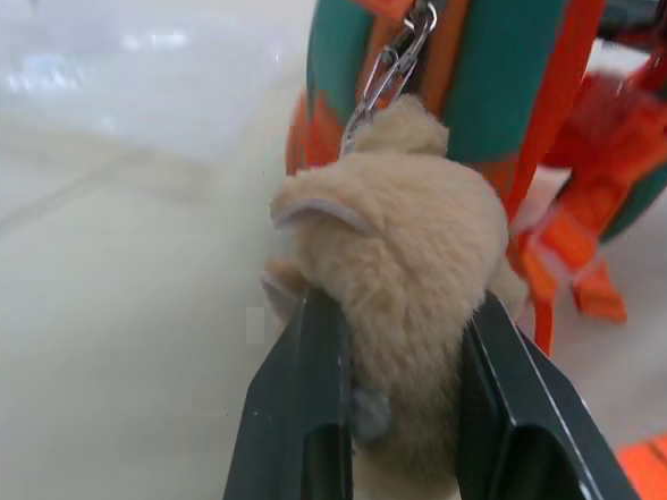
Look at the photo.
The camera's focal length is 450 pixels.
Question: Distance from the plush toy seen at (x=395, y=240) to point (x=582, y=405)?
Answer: 3.6 centimetres

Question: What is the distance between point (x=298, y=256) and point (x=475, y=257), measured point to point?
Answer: 3.1 centimetres

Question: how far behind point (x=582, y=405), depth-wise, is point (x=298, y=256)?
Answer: 2.0 centimetres

